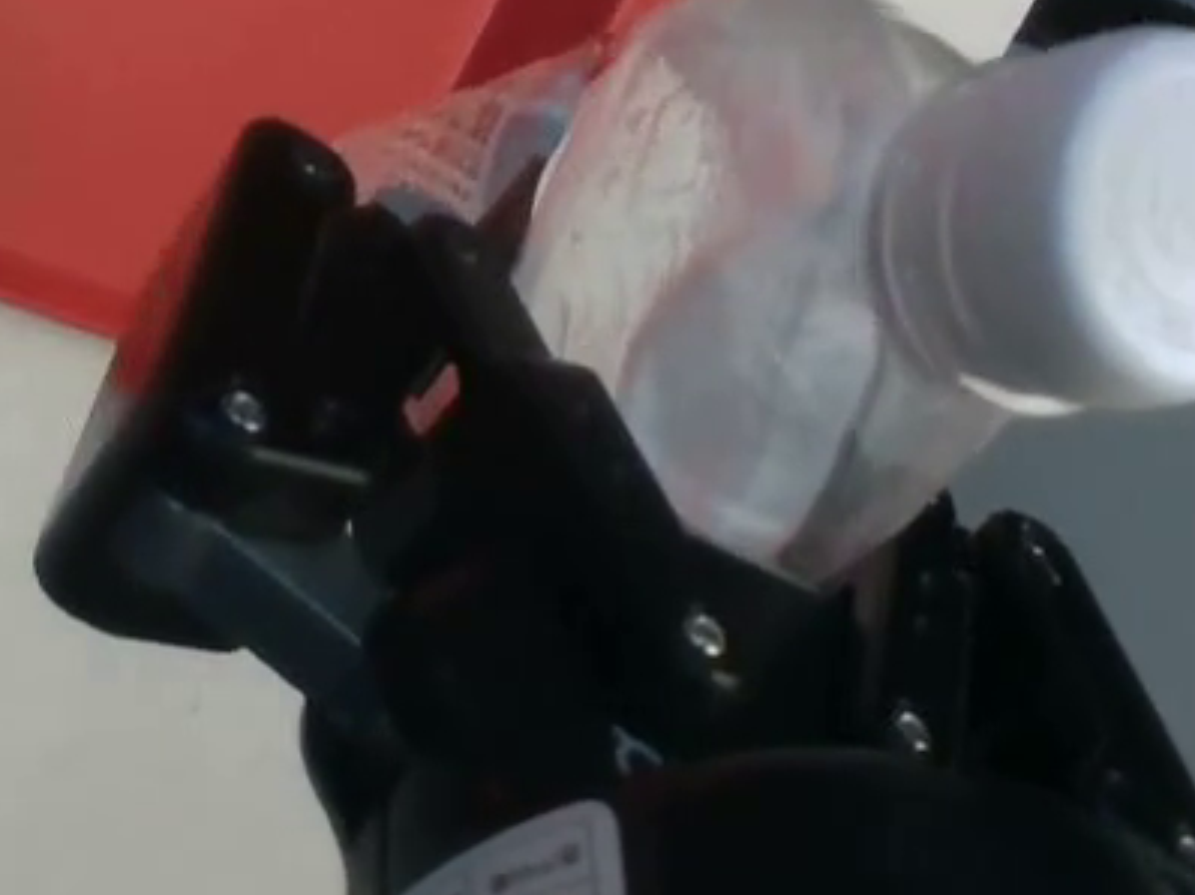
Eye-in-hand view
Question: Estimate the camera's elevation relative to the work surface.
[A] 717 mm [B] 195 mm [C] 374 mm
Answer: C

